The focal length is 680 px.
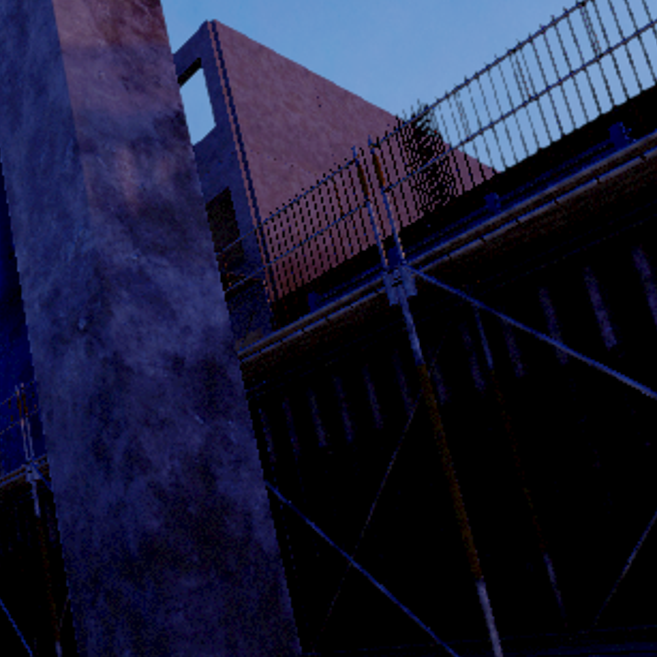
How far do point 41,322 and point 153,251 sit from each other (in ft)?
1.85

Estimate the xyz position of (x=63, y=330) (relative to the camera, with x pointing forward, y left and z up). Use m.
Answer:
(2.71, 1.07, -0.02)

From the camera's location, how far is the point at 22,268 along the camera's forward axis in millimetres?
2959

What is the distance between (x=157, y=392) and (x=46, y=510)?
1343 cm

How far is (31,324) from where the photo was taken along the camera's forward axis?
288 cm

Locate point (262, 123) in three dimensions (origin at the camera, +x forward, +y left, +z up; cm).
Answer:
(1968, 192, 553)

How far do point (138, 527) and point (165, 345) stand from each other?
72cm

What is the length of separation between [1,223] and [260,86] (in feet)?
31.5

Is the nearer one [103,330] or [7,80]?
[103,330]

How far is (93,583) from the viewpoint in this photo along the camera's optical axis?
2.47m

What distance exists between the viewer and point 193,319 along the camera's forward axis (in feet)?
9.24

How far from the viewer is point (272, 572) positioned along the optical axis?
2.61 meters

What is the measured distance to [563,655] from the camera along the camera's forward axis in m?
6.17

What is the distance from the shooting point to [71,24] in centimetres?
294

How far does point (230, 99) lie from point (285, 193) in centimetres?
285

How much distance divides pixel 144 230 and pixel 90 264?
0.97ft

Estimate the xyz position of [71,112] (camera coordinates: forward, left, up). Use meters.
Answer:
(2.75, 1.01, 0.83)

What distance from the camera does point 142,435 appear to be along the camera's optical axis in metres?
2.41

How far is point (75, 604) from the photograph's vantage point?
254 centimetres
